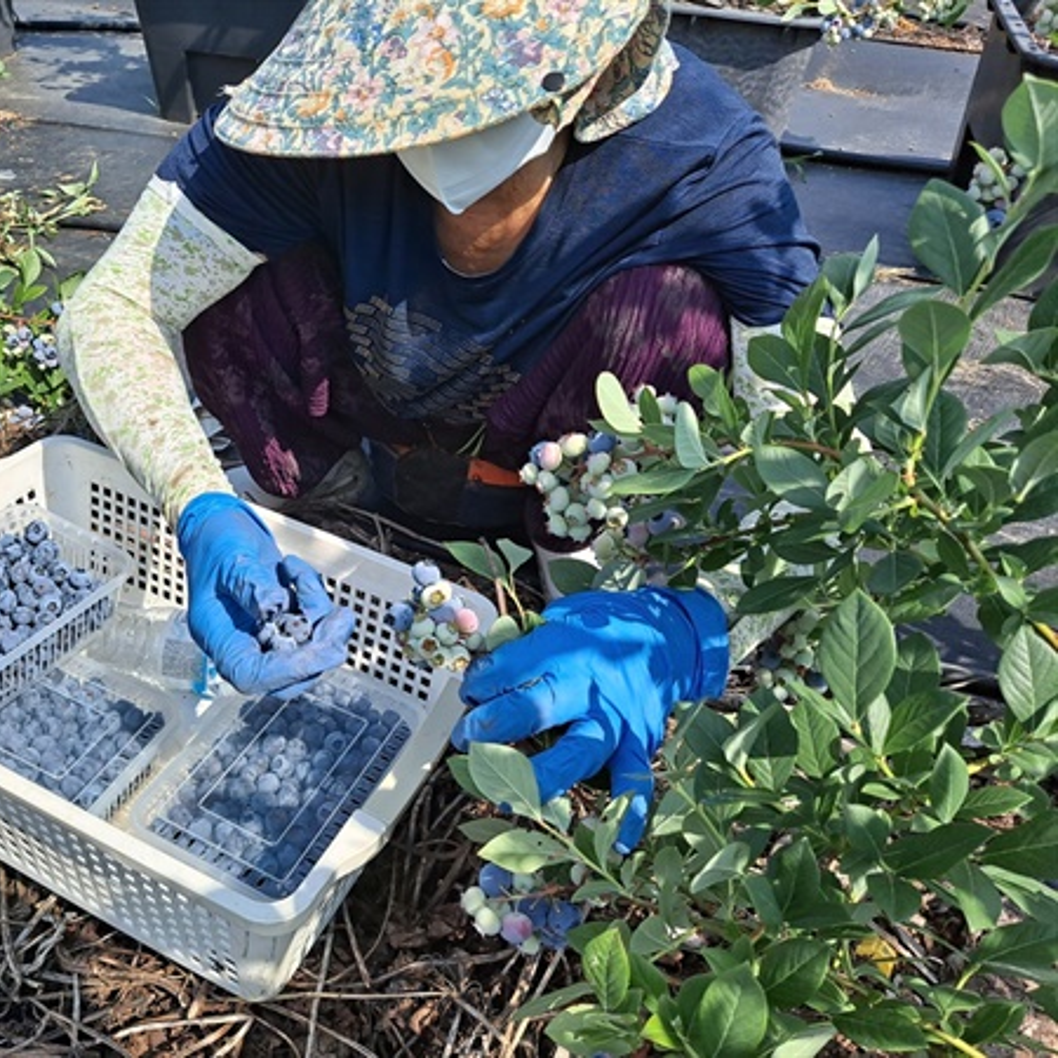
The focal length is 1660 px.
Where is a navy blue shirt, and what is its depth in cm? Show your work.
Pixel: (563, 259)
Opposite edges: (219, 226), (798, 212)
Apparent size = √((798 - 219)² + (226 - 212)²) = 579 px
True size ≈ 40.6 cm
Depth = focal length · true size / apparent size = 1660 · 40.6 / 579 = 116.4 cm
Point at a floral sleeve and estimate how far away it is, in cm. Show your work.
Pixel: (149, 342)
Opposite edges: (158, 179), (168, 518)
Apparent size = √((168 - 158)² + (518 - 179)²) = 339 px
True size ≈ 25.0 cm
Depth = focal length · true size / apparent size = 1660 · 25.0 / 339 = 122.4 cm
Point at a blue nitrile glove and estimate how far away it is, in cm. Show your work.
Pixel: (600, 687)
Opposite edges: (459, 748), (722, 621)
Apparent size = √((722 - 459)² + (748 - 621)²) = 292 px
True size ≈ 17.1 cm
Depth = focal length · true size / apparent size = 1660 · 17.1 / 292 = 97.2 cm
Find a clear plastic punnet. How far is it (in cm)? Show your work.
Pixel: (276, 781)
Opposite edges: (170, 845), (400, 706)
Apparent size = √((400 - 170)² + (845 - 706)²) = 269 px
True size ≈ 19.5 cm
Depth = focal length · true size / apparent size = 1660 · 19.5 / 269 = 120.3 cm
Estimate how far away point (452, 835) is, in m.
1.173
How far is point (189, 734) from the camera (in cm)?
126.0
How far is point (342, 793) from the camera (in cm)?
120.2
